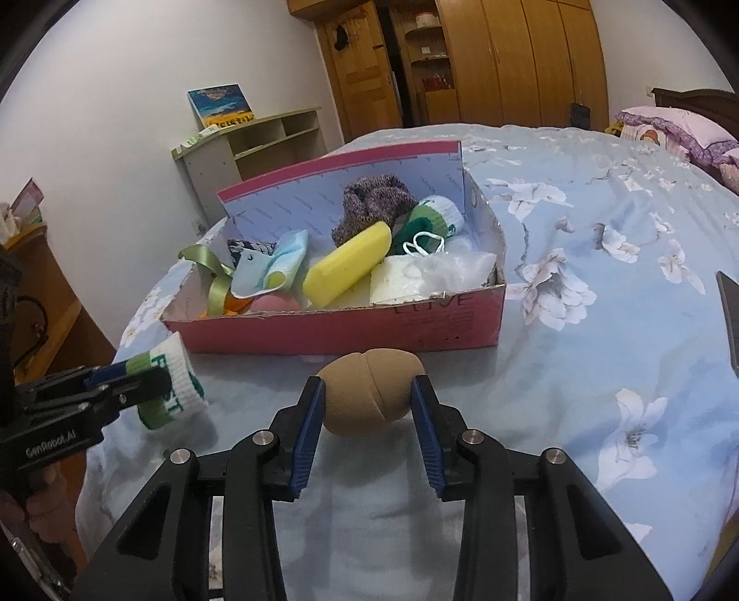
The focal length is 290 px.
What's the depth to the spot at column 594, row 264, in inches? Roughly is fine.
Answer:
7 inches
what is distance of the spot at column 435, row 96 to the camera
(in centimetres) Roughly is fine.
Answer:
223 centimetres
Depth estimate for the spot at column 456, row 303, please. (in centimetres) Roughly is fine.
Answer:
15 centimetres
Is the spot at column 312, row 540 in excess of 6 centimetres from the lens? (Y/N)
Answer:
Y
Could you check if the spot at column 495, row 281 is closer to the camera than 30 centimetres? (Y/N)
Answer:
Y
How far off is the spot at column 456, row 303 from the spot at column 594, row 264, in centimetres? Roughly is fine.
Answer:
16 centimetres
